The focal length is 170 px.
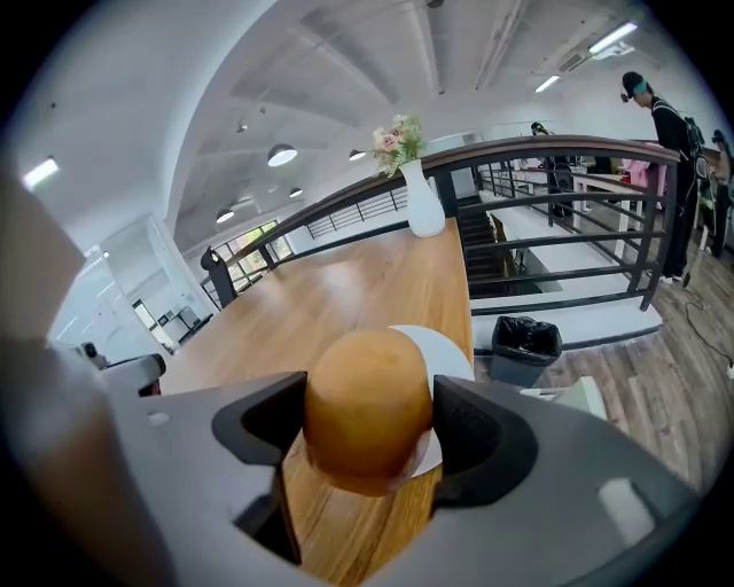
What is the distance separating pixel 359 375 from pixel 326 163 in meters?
6.723

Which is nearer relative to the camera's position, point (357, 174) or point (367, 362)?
point (367, 362)

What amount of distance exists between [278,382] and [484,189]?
5.752 m

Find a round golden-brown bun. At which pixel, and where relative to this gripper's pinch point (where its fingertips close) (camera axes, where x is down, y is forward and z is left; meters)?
(368, 407), offset (-0.003, -0.040, -0.007)

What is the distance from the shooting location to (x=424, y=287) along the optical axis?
0.923 ft

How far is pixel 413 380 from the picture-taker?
75 mm

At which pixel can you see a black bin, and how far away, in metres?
(524,343), 0.615 metres

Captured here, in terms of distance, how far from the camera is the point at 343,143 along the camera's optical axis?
14.345 ft

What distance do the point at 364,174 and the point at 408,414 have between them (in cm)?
608.8

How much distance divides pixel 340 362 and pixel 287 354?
9.37 inches

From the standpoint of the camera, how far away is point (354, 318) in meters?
0.286

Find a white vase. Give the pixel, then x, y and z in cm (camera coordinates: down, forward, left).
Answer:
(424,202), at (-24.3, 42.4, -14.9)

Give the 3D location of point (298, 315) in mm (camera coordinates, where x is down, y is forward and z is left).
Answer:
(54, 371, 160)

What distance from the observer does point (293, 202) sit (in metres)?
5.805

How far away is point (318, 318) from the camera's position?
1.080ft

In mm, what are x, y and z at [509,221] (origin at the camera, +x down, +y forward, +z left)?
(-1264, 2471, -2516)

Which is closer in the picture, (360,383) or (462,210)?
(360,383)

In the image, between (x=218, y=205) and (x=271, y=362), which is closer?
(x=271, y=362)

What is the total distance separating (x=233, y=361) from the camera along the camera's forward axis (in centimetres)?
30.9

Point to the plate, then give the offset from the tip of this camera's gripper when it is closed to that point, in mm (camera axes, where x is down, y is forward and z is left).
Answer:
[449, 355], offset (11, 51, -86)

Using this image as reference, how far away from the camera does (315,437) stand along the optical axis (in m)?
0.067

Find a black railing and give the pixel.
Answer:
(552, 155)
